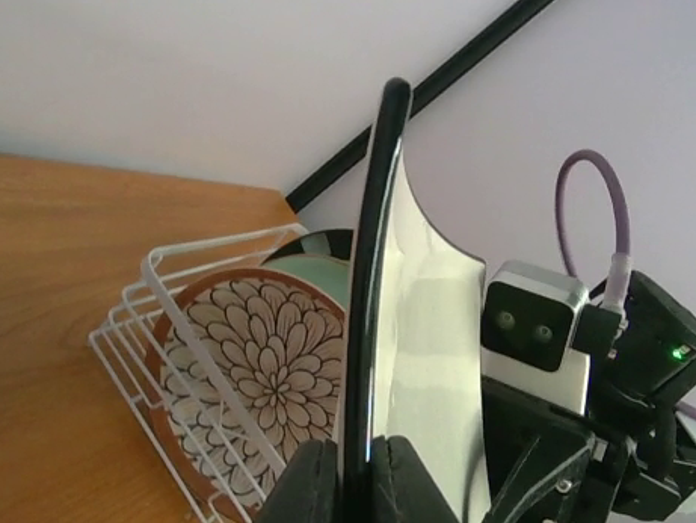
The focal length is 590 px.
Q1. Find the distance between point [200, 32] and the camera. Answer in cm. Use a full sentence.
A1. The z-distance from the camera to point [200, 32] is 57.9cm.

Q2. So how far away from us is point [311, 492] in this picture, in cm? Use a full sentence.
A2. The camera sees point [311, 492] at a depth of 7.2cm.

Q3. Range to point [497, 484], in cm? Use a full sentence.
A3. The camera is separated from point [497, 484] by 25.4cm.

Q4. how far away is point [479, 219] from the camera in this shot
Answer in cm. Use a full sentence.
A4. The picture puts point [479, 219] at a depth of 100.2cm.

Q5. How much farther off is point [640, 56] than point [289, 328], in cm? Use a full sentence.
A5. Subtracting the depth of point [289, 328] from that of point [640, 56] gives 46.0cm.

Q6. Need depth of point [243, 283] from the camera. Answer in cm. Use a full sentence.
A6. In camera coordinates, point [243, 283] has a depth of 43.6cm.

